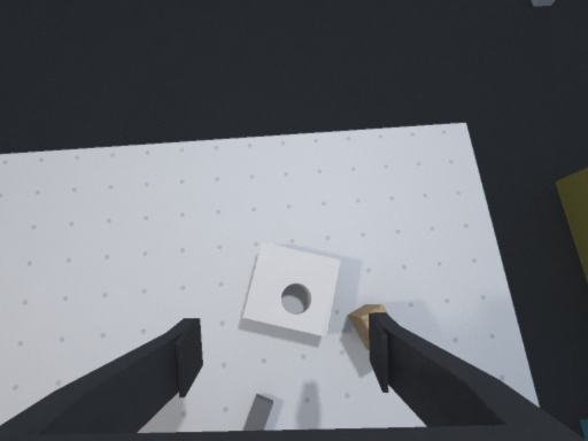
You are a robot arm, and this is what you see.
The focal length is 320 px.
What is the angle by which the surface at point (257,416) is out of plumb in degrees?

~90°

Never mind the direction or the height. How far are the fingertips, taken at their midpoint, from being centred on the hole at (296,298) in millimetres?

~22 mm

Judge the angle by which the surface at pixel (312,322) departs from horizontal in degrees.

~0°

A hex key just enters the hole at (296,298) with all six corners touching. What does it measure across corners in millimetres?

~24 mm

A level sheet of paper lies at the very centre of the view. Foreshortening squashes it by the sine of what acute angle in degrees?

~75°

